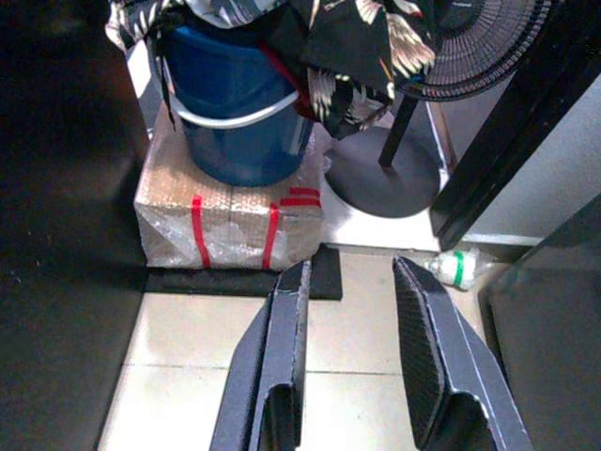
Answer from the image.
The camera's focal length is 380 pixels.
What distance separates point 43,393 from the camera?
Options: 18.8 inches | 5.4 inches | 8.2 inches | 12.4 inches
18.8 inches
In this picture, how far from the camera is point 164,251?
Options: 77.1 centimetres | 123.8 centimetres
77.1 centimetres
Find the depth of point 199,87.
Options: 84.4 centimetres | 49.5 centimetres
49.5 centimetres
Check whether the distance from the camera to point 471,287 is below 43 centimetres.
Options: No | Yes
No
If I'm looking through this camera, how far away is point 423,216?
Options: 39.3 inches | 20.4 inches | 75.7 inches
39.3 inches
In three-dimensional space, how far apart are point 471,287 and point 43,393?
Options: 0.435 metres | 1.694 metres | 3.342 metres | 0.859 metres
0.859 metres
